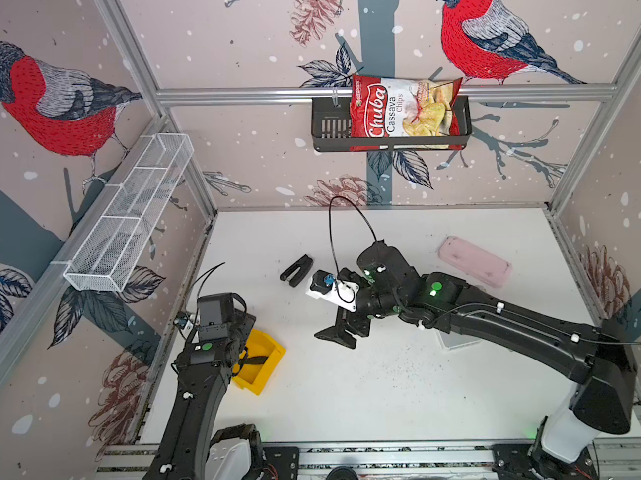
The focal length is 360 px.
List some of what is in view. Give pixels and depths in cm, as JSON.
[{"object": "red cassava chips bag", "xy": [381, 106], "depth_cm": 89.1}, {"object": "white wire mesh shelf", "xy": [101, 259], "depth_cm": 71.0}]
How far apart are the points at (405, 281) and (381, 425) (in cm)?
43.2
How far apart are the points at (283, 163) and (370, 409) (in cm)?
75.4
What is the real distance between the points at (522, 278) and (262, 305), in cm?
74.8
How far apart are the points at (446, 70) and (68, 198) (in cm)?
89.3
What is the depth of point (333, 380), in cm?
85.3
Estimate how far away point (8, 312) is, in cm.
57.7
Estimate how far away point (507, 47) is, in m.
0.889
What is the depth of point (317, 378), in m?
0.862
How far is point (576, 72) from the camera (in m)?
0.918
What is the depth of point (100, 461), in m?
0.764
